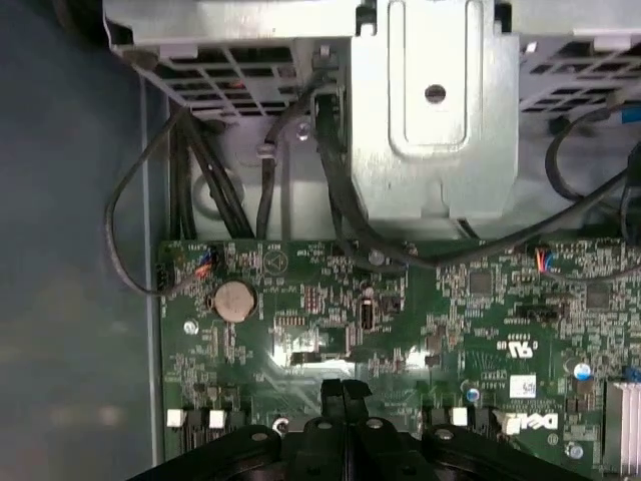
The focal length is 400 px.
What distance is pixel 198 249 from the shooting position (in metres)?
0.202

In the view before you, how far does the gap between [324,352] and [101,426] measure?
4.01 inches

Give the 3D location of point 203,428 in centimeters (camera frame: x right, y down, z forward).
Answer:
(-5.7, 9.2, 19.8)

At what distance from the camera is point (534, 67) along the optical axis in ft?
0.457

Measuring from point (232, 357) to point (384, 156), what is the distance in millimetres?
137

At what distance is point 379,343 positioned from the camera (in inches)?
7.92

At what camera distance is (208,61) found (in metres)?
0.133

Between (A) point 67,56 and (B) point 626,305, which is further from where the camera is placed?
(B) point 626,305

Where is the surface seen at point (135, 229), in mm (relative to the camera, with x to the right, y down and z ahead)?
(-85, -7, 184)

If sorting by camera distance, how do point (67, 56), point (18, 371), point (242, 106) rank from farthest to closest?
point (242, 106) > point (67, 56) > point (18, 371)

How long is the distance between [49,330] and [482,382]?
0.190 meters

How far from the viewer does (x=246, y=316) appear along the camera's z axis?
197 millimetres

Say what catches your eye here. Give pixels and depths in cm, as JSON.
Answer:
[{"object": "metal drive cage", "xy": [430, 111], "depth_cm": 11.4}]

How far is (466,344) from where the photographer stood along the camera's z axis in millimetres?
200

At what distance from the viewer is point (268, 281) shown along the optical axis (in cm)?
20.1

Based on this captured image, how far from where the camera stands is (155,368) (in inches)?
7.93

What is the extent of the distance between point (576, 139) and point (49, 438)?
264 millimetres

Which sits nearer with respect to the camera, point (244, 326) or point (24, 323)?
point (24, 323)
